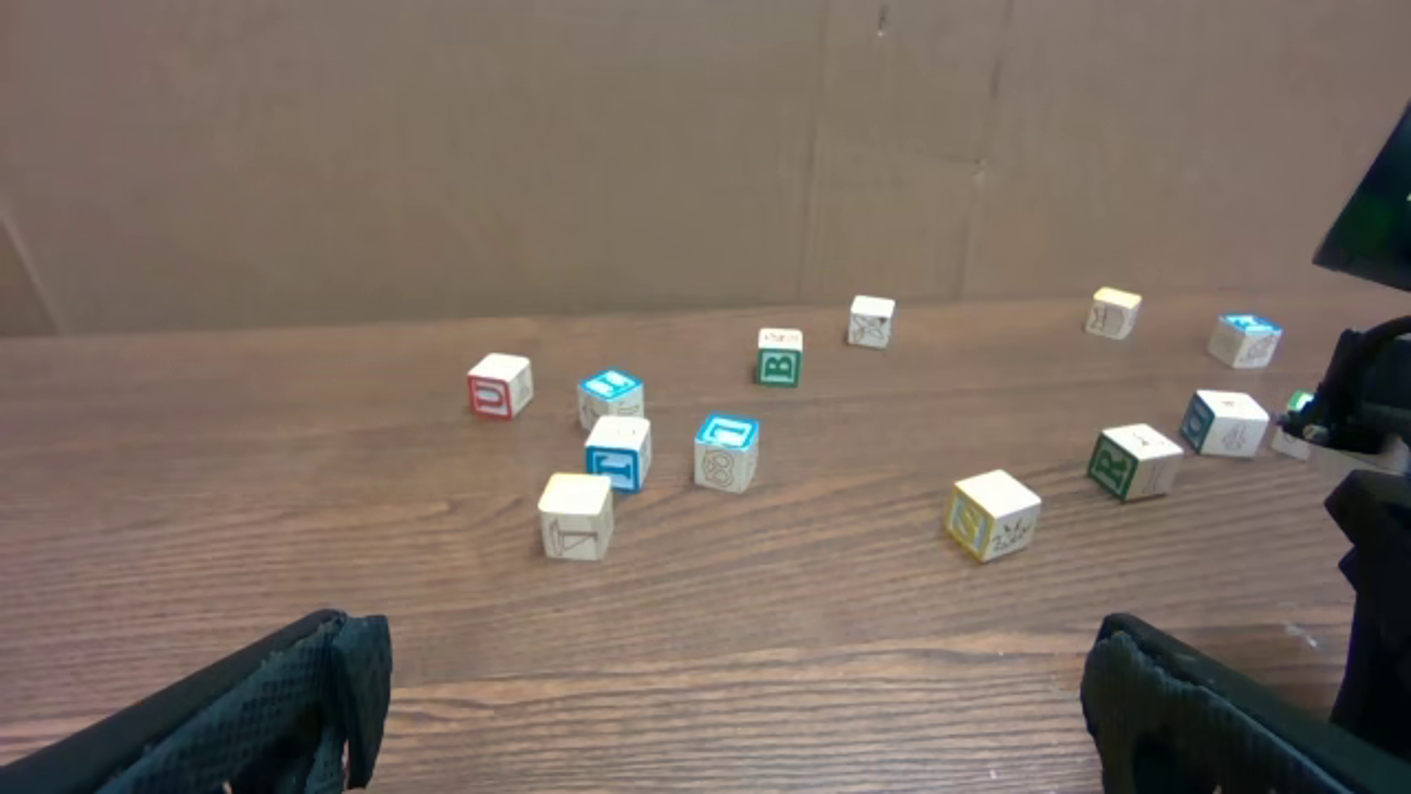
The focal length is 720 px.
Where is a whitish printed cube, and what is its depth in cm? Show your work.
Location: (993, 514)
Edges: (956, 483), (1026, 543)
Size in the image = sqrt((1026 - 956)**2 + (543 - 483)**2) = 92 px
True size ~ 4.5 cm
Distance from the camera = focal length * true size / size in the image = 720 * 4.5 / 92 = 35.2 cm
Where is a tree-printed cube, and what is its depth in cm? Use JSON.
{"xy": [1134, 464], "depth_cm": 38.4}
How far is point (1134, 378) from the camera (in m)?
0.513
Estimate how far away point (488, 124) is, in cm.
55.2
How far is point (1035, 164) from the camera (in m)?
0.597
